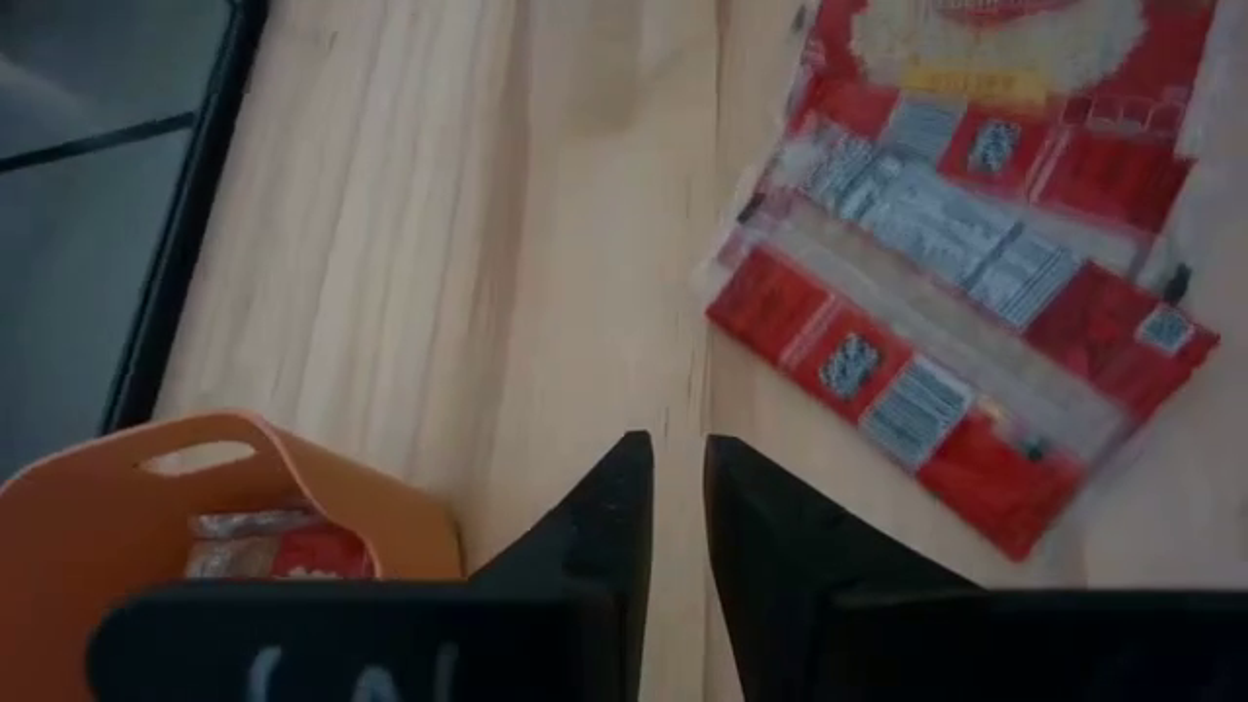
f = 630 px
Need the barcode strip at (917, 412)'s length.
~4.1 cm.

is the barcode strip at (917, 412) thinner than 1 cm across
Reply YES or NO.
NO.

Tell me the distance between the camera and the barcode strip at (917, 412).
~26.2 cm.

